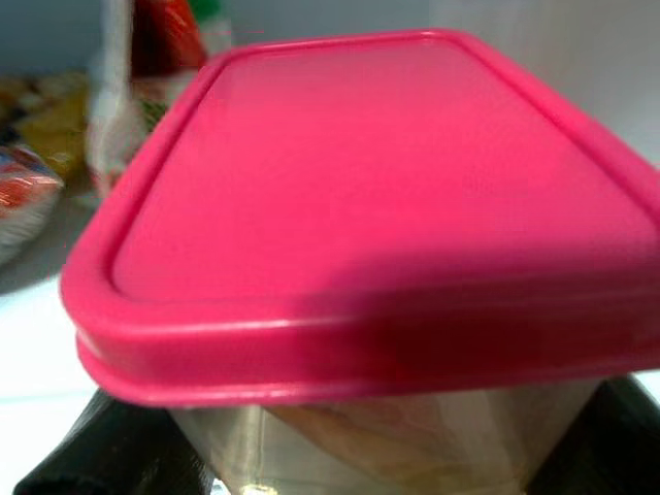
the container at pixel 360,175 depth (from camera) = 5.7 centimetres
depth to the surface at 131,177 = 5.8 centimetres
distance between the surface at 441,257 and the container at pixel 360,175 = 1.5 centimetres
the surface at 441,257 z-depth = 5.4 centimetres
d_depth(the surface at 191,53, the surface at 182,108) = 6.7 centimetres
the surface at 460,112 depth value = 6.6 centimetres
